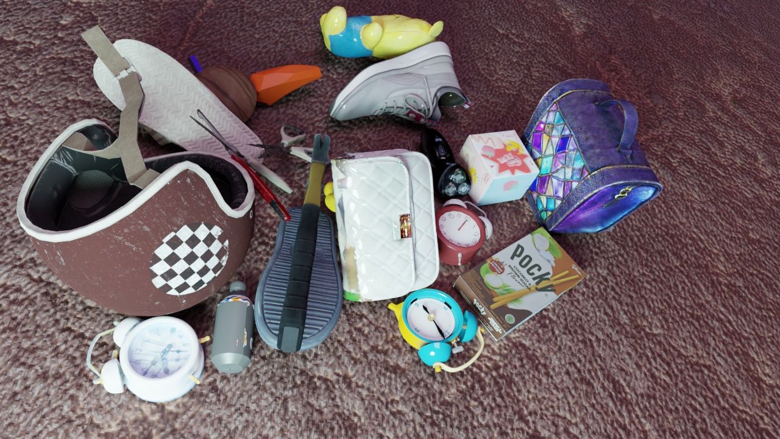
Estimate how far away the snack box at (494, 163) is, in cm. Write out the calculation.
Opposite edges: (464, 167), (538, 167)
Actual size across the view ≈ 12.2 cm
Size in pixels = 538 − 464 = 74 px
Focal length ≈ 560 px
Depth = focal length × actual size / size in pixels = 560 × 12.2 / 74 = 92.3 cm
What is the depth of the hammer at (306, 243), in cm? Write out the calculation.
Opposite edges: (318, 134), (288, 352)
Actual size across the view ≈ 26.4 cm
Size in pixels = √((318 − 288)² + (352 − 134)²) = 220 px
Depth = focal length × actual size / size in pixels = 560 × 26.4 / 220 = 67.2 cm
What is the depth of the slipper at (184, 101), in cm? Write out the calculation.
Opposite edges: (116, 40), (260, 161)
Actual size across the view ≈ 27.3 cm
Size in pixels = √((260 − 116)² + (161 − 40)²) = 188 px
Depth = focal length × actual size / size in pixels = 560 × 27.3 / 188 = 81.3 cm
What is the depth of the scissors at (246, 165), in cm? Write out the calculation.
Opposite edges: (197, 112), (290, 216)
Actual size across the view ≈ 19.0 cm
Size in pixels = √((290 − 197)² + (216 − 112)²) = 140 px
Depth = focal length × actual size / size in pixels = 560 × 19.0 / 140 = 76.0 cm
